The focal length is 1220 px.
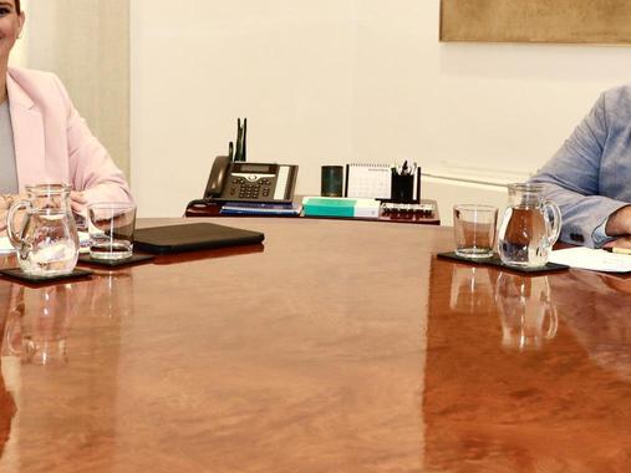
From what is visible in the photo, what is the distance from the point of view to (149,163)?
516 centimetres

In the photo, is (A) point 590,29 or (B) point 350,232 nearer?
(B) point 350,232

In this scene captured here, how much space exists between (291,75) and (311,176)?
48 centimetres

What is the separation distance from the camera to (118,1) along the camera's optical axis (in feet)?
15.6

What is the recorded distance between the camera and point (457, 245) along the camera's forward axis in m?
2.28

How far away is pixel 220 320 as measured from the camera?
5.62 ft

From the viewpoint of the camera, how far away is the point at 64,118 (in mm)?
3090

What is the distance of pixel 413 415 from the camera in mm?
1275

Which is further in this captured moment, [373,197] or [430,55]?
[430,55]

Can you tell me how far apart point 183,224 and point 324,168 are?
2.25ft

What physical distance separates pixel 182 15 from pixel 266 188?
7.56 feet

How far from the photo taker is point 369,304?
1836mm

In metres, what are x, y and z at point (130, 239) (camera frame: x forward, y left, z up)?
(2.32, 0.35, -0.01)

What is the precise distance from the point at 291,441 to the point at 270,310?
609 millimetres

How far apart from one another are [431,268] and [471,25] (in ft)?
10.7

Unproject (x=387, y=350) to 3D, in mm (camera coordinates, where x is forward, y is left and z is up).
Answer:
(1547, -90, -141)

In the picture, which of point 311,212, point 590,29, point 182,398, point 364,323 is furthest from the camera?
point 590,29

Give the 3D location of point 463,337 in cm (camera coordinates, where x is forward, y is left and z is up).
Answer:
(163, -20, -13)

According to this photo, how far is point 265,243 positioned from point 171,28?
2906mm

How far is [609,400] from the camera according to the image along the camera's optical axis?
1336 mm

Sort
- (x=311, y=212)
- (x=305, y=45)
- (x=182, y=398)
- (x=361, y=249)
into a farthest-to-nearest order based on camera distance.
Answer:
(x=305, y=45) > (x=311, y=212) > (x=361, y=249) > (x=182, y=398)

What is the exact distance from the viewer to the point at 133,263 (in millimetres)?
2164
